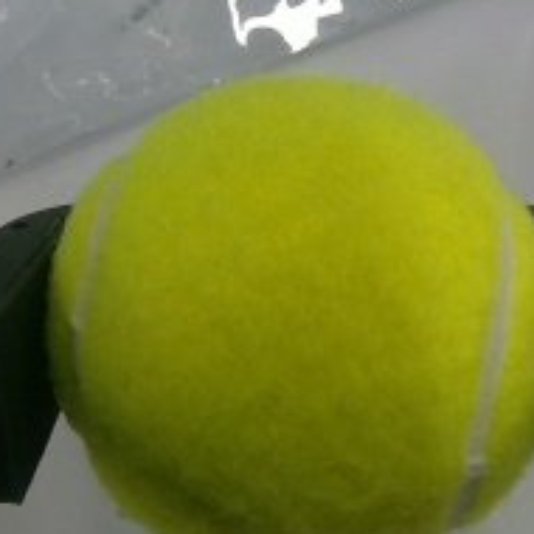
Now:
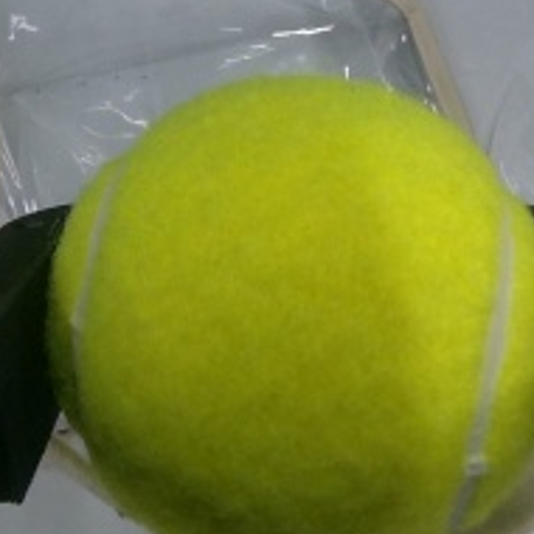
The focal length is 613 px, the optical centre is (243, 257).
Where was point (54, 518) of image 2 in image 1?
out of view
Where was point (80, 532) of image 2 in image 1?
out of view
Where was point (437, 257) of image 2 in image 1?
moved
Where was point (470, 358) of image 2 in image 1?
moved
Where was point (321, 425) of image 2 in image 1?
moved
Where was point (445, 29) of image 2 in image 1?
out of view
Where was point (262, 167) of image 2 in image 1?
moved
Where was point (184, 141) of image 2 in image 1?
moved
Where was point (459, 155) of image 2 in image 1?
moved
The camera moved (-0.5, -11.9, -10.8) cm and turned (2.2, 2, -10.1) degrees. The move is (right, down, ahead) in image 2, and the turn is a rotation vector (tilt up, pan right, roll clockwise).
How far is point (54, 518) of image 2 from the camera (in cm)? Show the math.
Match in image 1: out of view, so can't triangulate
Depth by eye ≈ 28.4 cm
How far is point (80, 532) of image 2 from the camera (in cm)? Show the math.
Match in image 1: out of view, so can't triangulate
Depth by eye ≈ 28.2 cm
